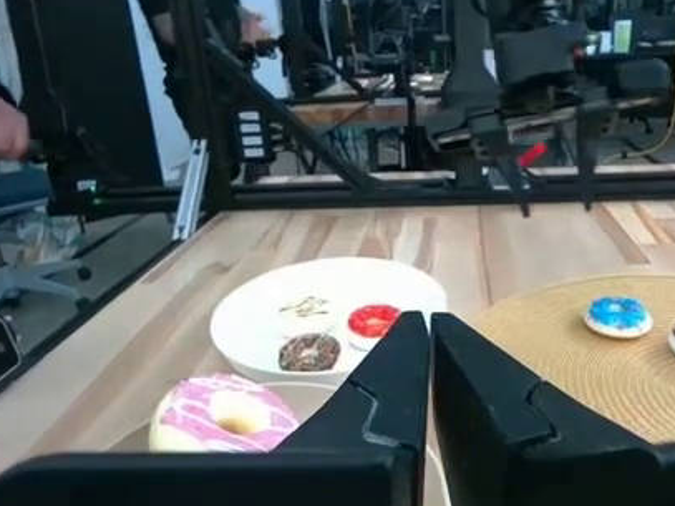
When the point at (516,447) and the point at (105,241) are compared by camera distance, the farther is the point at (105,241).
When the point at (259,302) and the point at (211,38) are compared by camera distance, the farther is the point at (211,38).
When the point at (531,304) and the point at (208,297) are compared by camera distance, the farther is the point at (208,297).
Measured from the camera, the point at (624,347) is thirty-nine centimetres away.
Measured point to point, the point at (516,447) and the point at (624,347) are thirty-nine centimetres apart.
